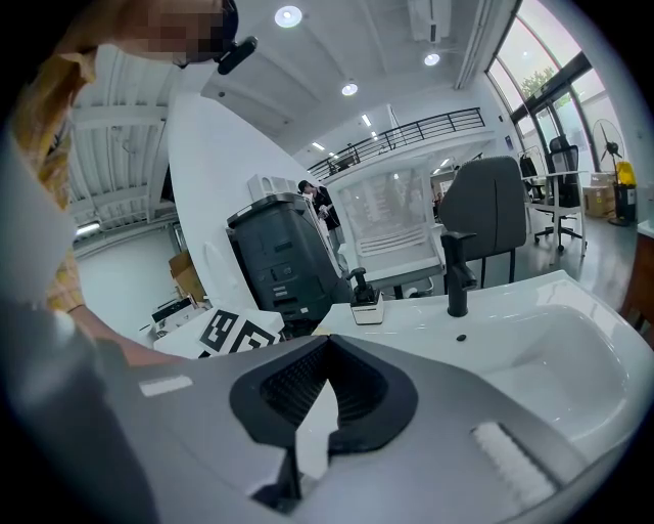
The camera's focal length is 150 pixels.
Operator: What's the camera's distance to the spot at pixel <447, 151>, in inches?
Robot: Close to 133.4 in.
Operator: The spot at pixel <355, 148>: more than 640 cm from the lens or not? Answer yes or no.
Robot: No
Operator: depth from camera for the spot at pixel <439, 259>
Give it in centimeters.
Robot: I'd estimate 60.6 cm.
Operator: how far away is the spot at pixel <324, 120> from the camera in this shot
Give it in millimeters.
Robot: Approximately 4077 mm.
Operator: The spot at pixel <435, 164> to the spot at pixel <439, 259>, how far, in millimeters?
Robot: 5514 mm or so.
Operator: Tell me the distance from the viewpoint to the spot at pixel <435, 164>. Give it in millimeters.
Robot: The spot at pixel <435, 164> sits about 3992 mm away.
